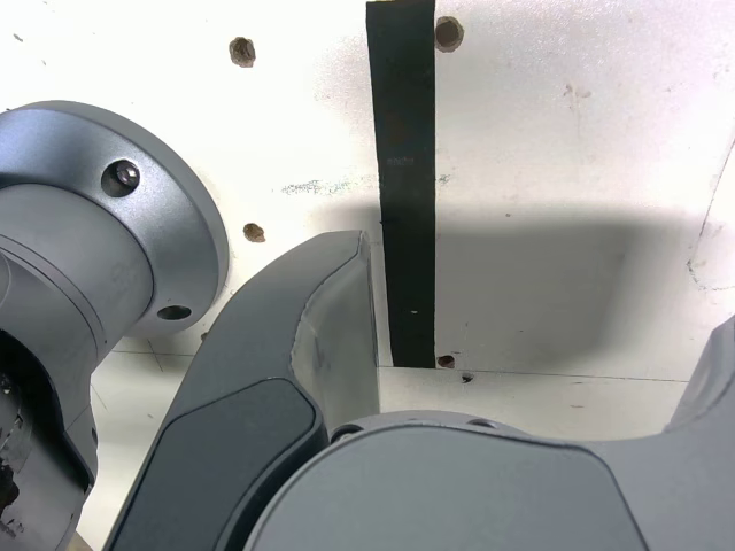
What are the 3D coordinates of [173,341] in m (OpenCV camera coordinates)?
(-0.097, 0.033, 0.228)

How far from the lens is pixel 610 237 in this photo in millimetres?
162

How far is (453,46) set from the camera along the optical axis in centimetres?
13.4

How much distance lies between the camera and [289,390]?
0.238 ft

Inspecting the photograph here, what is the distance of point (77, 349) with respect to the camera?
0.470ft

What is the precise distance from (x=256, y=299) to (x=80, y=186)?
113 mm

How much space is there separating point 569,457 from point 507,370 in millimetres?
159

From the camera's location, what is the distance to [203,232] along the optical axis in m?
0.175

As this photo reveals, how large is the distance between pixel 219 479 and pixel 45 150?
0.500 ft

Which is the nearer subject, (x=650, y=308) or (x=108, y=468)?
(x=650, y=308)

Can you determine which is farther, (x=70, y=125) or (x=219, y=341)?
(x=70, y=125)

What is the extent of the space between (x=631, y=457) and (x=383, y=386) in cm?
17.4

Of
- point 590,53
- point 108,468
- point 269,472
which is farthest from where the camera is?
point 108,468

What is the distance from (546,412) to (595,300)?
0.071 metres

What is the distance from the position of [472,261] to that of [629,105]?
2.86 inches

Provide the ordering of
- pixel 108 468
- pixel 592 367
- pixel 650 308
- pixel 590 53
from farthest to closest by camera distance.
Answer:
pixel 108 468 > pixel 592 367 > pixel 650 308 > pixel 590 53

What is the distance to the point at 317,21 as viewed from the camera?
0.444 feet

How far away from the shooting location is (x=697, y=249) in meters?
0.160

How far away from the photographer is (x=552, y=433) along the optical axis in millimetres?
229

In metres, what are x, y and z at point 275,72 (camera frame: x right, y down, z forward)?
(-0.029, -0.066, 0.146)

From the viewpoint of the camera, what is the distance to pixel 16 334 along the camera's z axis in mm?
124

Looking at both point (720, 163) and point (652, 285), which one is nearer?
point (720, 163)

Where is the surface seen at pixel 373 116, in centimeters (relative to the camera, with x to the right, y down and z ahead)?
(0.3, -5.3, 14.9)
